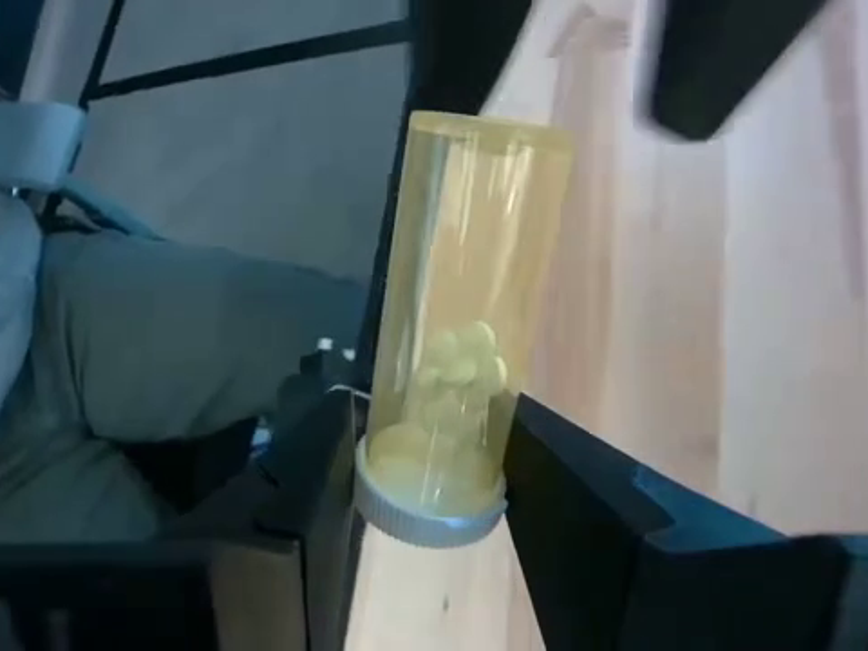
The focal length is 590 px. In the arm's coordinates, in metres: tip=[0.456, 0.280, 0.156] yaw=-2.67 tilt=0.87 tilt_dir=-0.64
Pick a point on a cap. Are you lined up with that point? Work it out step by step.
Cap: pixel (433, 474)
Spot straight below the gripper: (439, 423)
Gap right in the image ≈ 0.004 m
Gap up in the image ≈ -0.012 m
Image right, in the arm's axes = (cos(yaw), sin(yaw)) = (cos(-2.67), sin(-2.67)) = (-0.891, -0.454)
Image up, in the arm's axes = (-sin(yaw), cos(yaw)) = (0.454, -0.891)
Move = gap right × image right + gap up × image up = 0.004 × (-0.891, -0.454) + (-0.012) × (0.454, -0.891) = (-0.009, 0.009) m
Target = tip + move = (0.456, 0.280) + (-0.009, 0.009) = (0.447, 0.289) m
Length of the move = √((-0.009)² + 0.009²) = 0.013 m
Lined up (within 0.02 m)? 0.013 < 0.02, so yes
